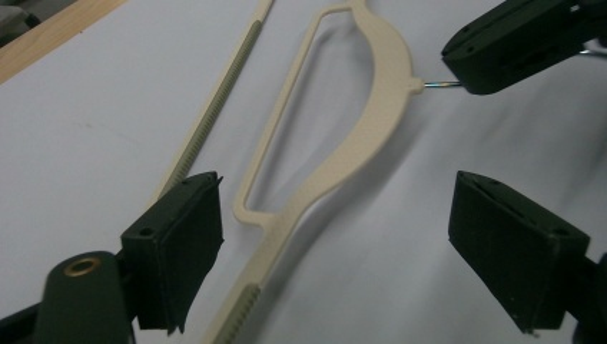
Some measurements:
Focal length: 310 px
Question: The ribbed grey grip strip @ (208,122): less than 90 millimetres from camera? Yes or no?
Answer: No

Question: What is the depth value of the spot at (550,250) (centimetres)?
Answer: About 6.3 centimetres.

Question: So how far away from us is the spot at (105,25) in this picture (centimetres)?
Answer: Approximately 25.9 centimetres.

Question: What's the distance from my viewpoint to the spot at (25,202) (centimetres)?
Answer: Looks like 17.8 centimetres.

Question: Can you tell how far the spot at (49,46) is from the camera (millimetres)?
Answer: It's about 285 millimetres away.

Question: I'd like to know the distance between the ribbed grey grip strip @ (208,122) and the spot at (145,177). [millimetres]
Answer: approx 48 millimetres

